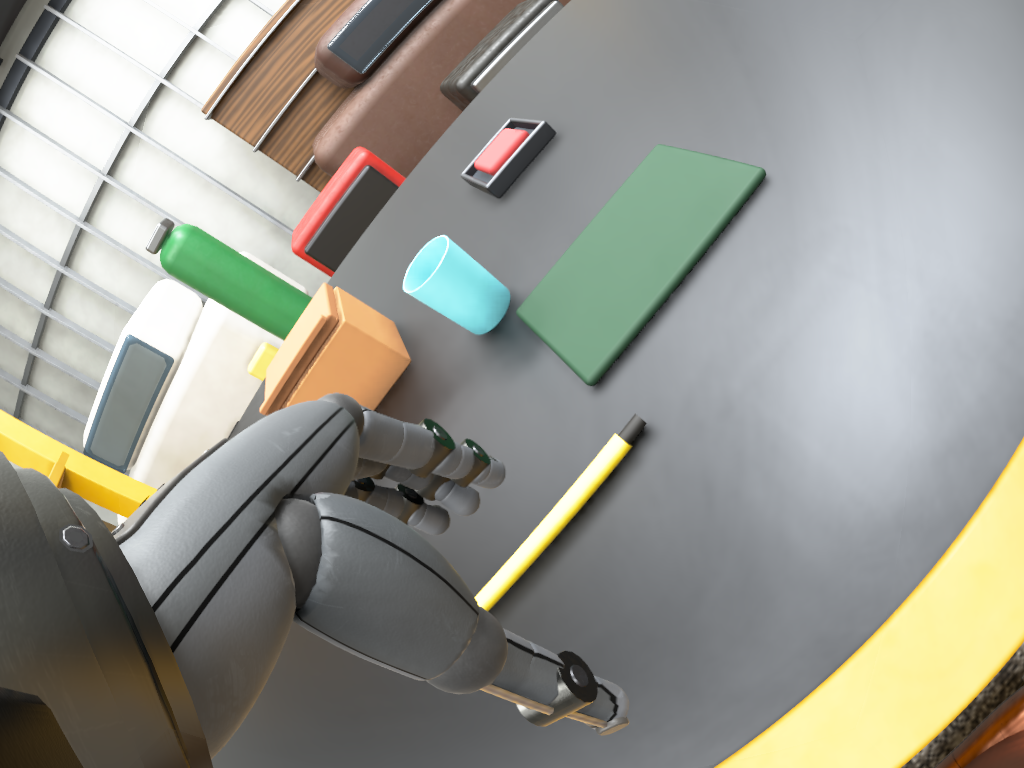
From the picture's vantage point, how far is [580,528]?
0.323m

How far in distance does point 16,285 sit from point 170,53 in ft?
8.125

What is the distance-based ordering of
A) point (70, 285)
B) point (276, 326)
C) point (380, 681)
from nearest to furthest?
1. point (380, 681)
2. point (276, 326)
3. point (70, 285)

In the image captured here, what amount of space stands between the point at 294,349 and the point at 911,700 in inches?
25.16

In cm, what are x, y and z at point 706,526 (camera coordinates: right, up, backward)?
(10.9, -8.0, -26.2)

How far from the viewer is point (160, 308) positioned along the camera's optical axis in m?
2.772

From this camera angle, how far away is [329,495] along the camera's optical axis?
0.264 feet

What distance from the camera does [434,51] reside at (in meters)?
2.460

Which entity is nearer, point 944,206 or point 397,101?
point 944,206

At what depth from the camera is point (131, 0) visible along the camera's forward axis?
2.351 m

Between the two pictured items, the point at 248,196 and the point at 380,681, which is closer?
the point at 380,681

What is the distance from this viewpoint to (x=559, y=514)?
32.4 centimetres

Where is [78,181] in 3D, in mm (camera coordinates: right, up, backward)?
(-3587, 1675, -2886)

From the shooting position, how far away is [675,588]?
257mm

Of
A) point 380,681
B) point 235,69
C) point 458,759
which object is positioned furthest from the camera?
point 235,69

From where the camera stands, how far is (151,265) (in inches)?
135.21

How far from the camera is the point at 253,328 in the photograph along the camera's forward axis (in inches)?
103.54

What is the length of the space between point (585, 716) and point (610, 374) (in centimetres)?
28.5

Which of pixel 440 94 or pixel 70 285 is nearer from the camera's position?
pixel 440 94

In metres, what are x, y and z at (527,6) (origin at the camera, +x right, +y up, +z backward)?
(0.079, 1.925, -2.097)

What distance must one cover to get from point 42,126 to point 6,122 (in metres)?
0.412

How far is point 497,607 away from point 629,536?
11.4 centimetres

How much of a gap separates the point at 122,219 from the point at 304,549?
4729 millimetres
